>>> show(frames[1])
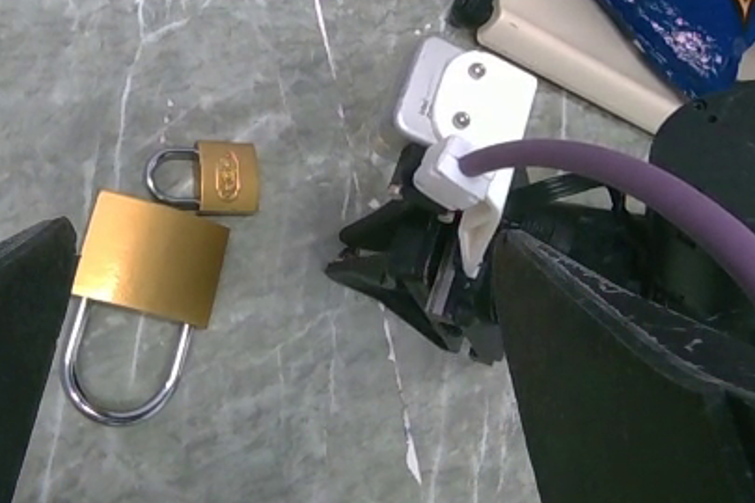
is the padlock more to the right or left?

left

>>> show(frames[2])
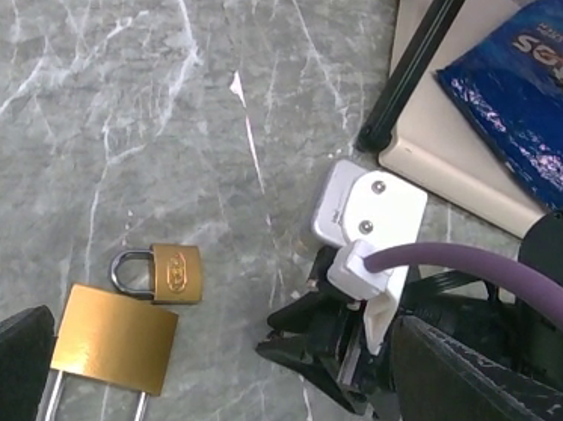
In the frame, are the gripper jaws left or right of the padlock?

right

